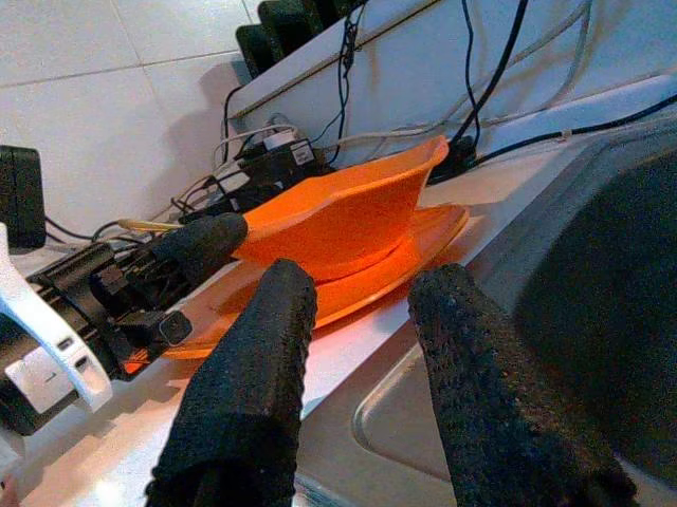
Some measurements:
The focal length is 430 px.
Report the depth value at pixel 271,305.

Pixel 271,305 sits about 81 millimeters away.

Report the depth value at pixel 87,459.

Pixel 87,459 sits about 211 millimeters away.

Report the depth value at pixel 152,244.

Pixel 152,244 sits about 219 millimeters away.

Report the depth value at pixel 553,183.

Pixel 553,183 sits about 343 millimeters away.

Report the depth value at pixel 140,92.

Pixel 140,92 sits about 765 millimeters away.

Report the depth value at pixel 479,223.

Pixel 479,223 sits about 322 millimeters away.

